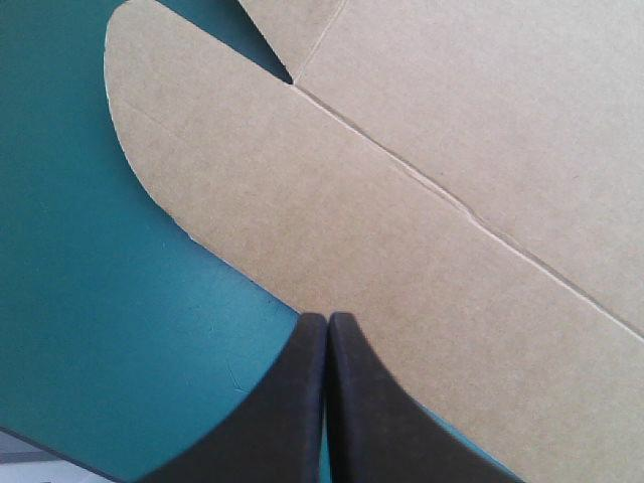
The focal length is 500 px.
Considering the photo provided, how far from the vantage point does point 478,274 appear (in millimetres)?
279

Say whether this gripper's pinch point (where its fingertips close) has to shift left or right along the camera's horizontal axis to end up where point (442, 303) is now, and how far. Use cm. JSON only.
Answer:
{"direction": "right", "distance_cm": 6.7}

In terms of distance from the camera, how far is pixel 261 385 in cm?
8.6

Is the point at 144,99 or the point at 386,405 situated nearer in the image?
the point at 386,405

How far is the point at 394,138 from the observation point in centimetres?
27.5

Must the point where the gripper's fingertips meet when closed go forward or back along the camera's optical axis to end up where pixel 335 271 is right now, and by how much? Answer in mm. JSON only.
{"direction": "forward", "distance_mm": 154}

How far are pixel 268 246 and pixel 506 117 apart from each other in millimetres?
150

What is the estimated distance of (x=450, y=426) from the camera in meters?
0.284

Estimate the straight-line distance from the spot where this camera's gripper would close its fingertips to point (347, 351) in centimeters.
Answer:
2.6

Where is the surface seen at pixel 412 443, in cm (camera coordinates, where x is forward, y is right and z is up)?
(6.9, 1.2, -3.1)

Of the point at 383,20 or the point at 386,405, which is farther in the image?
the point at 383,20

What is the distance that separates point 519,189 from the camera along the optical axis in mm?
278

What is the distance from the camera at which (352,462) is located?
0.064m

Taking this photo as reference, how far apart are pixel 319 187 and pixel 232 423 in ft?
0.673

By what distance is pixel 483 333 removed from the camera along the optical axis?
281 mm

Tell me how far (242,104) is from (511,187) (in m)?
0.156

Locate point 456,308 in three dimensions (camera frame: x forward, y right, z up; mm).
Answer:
(280, 76, -51)

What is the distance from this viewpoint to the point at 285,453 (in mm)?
65

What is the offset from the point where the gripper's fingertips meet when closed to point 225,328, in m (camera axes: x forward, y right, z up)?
(0.149, -0.053, -0.028)

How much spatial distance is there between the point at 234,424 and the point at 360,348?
34 mm

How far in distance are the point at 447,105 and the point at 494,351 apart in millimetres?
141

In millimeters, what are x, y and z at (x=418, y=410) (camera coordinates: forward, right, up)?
(79, 15, -30)

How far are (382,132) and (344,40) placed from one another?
54 mm

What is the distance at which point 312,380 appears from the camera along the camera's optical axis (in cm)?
8.7

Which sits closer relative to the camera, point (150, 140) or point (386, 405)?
point (386, 405)
